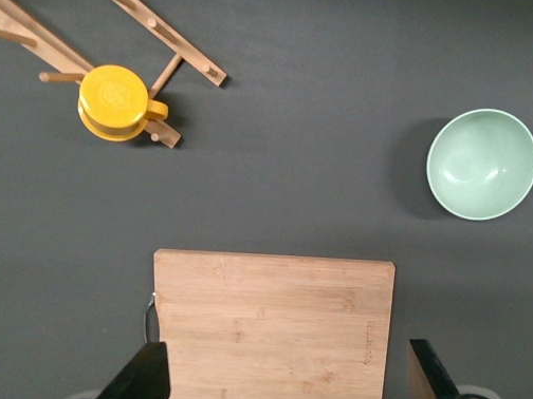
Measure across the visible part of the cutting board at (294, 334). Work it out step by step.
True size: about 32.3 cm
Edge pixels: (160, 327), (387, 339)
Apparent size = sqrt((387 - 160)^2 + (339 - 327)^2) = 227 px
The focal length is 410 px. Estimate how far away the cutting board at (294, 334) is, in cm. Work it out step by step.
Distance from the camera = focal length * true size / apparent size = 410 * 32.3 / 227 = 58.3 cm
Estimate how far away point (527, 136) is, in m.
0.488
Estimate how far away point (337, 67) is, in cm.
52.4
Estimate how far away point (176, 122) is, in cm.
53.8
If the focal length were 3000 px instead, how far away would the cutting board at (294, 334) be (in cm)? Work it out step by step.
Distance from the camera = focal length * true size / apparent size = 3000 * 32.3 / 227 = 426.9 cm
